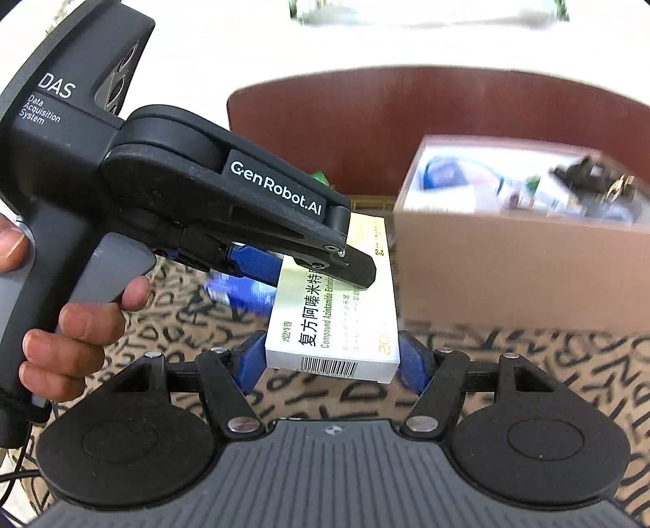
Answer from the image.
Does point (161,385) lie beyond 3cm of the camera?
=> yes
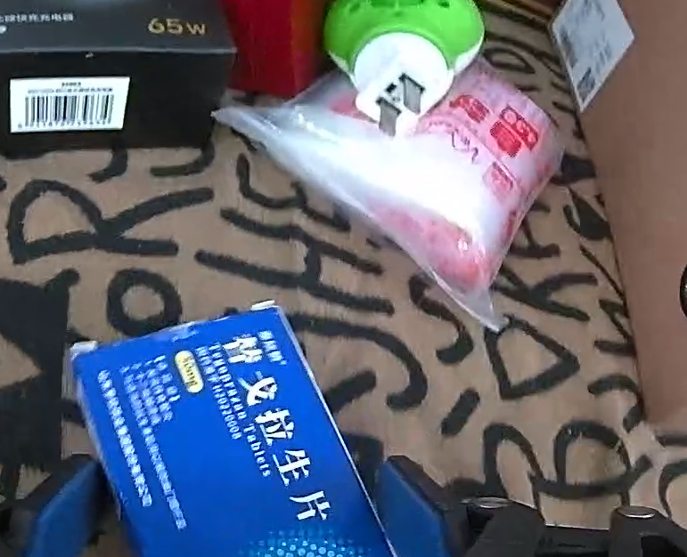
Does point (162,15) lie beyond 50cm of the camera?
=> no
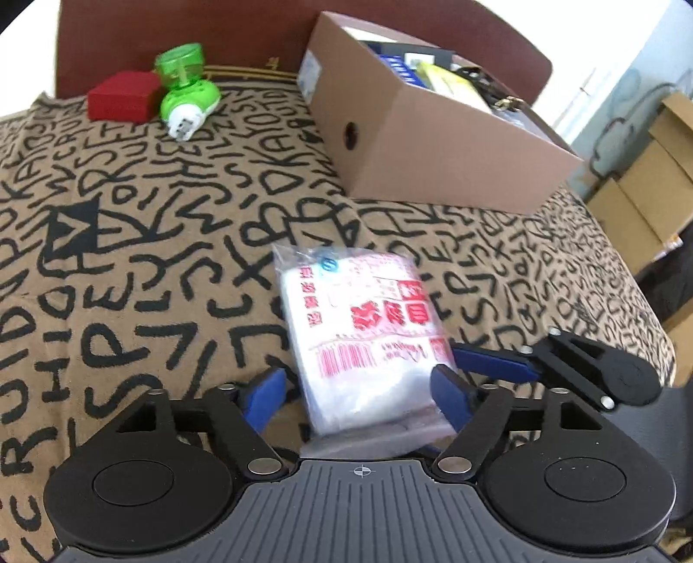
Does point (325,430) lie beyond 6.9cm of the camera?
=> yes
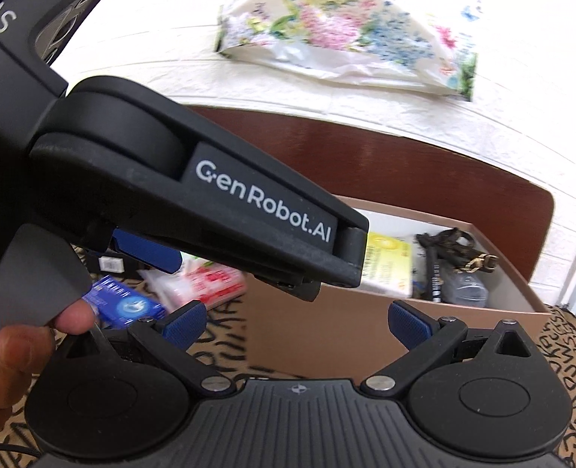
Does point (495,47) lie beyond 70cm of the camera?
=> no
